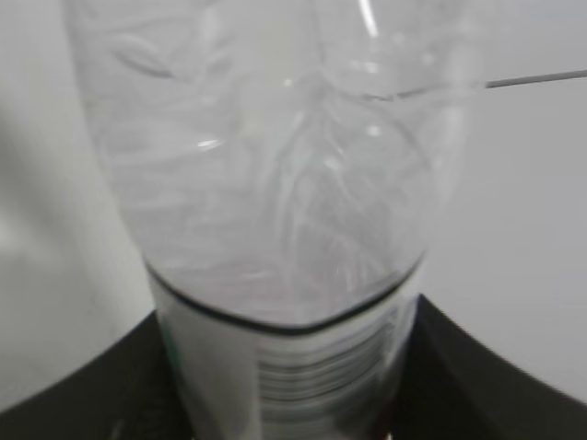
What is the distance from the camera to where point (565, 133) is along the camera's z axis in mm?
361

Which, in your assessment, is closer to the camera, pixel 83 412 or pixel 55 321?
pixel 83 412

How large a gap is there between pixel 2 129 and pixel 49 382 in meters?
0.09

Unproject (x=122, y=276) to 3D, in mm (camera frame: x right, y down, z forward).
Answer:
(-83, 27, 223)

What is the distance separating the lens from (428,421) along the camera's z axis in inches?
3.16

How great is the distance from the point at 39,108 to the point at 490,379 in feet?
0.60

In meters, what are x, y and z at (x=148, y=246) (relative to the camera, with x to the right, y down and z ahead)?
(-0.082, 0.015, 0.257)

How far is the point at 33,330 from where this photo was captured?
0.17 metres

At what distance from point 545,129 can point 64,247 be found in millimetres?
358

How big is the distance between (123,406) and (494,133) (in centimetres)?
37.1

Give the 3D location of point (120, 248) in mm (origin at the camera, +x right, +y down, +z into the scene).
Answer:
(-85, 14, 224)

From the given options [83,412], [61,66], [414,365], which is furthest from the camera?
[61,66]

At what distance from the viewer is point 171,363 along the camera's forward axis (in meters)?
0.09

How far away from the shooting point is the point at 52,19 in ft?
0.62

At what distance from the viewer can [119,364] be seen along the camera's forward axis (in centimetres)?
7.8

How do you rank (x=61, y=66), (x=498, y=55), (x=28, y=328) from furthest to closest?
(x=498, y=55)
(x=61, y=66)
(x=28, y=328)

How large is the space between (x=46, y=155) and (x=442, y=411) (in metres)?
0.17

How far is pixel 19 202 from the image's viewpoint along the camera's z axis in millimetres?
165

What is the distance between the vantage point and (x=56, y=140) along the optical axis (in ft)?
0.62

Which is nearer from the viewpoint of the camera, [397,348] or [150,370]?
[150,370]

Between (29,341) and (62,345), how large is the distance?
0.02 meters

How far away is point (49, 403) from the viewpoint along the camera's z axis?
0.07 metres

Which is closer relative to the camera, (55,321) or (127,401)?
(127,401)
